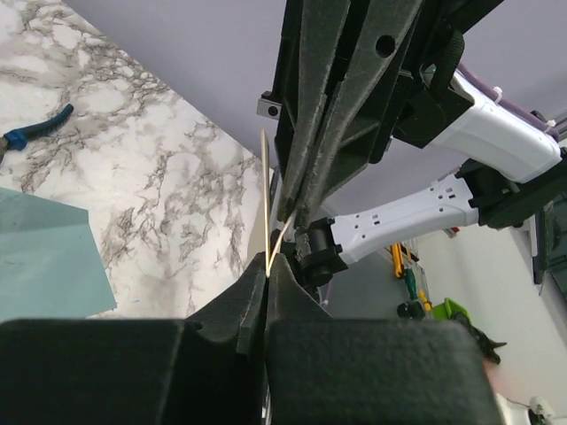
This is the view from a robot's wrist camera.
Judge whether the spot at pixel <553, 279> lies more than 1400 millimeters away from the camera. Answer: yep
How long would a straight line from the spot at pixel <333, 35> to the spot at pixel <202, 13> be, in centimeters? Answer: 56.8 centimeters
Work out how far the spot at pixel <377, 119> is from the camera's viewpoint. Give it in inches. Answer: 7.0 inches
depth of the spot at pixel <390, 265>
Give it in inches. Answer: 37.4 inches
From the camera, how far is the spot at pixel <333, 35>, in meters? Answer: 0.143 meters
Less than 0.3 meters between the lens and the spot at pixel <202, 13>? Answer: nope
